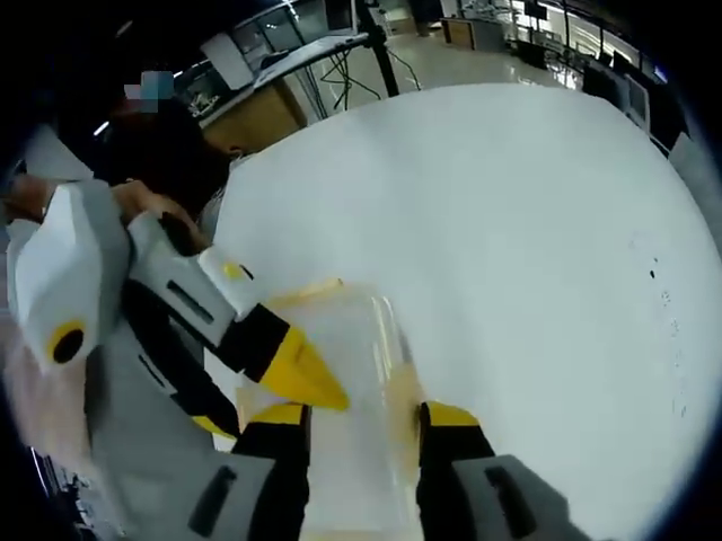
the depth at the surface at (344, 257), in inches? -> Around 9.5in.
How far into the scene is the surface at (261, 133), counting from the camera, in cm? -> Around 130.5cm.
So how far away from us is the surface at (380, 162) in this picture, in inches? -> Around 11.2in.
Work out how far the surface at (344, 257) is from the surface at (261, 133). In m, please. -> Around 1.653m.
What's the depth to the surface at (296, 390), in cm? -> Around 9.2cm.
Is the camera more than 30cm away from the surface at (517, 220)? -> No.
